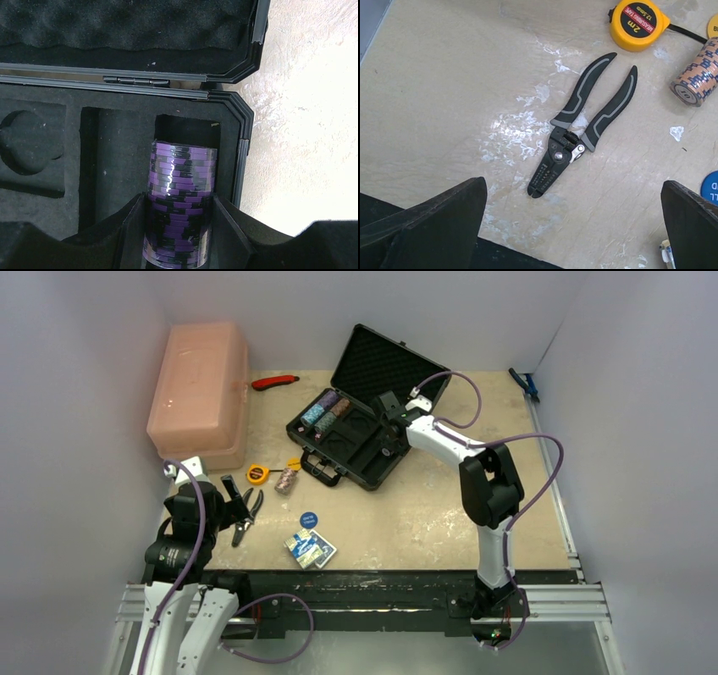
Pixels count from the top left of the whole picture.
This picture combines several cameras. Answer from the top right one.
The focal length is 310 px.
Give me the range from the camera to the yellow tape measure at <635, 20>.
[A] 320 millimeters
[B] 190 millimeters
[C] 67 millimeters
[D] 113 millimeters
[A]
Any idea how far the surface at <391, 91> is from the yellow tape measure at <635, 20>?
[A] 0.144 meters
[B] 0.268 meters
[B]
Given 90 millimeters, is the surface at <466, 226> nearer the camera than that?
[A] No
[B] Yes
[A]
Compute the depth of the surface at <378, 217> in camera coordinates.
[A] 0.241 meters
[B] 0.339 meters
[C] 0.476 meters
[B]
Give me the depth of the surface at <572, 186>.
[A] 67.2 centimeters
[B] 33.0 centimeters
[B]
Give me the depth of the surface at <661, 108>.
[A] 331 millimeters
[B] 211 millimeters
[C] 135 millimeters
[A]
